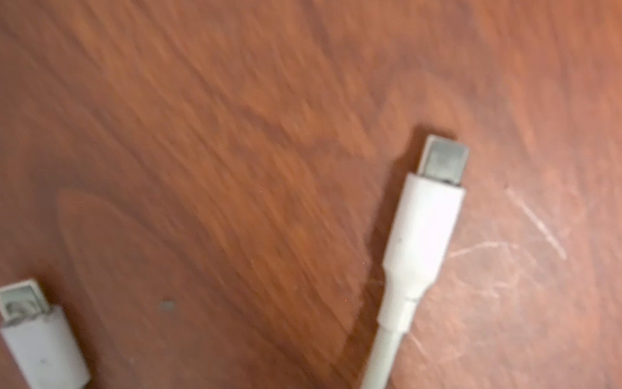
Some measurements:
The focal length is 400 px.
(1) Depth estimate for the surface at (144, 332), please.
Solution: approximately 8.4 cm
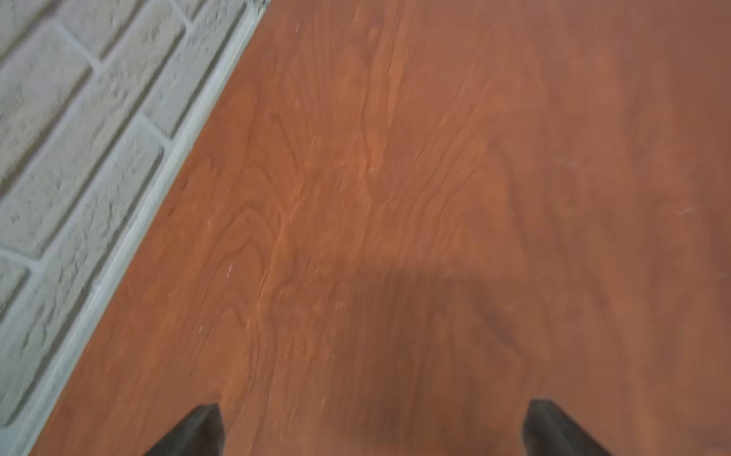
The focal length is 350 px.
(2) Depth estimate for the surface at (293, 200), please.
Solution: approximately 27.9 cm
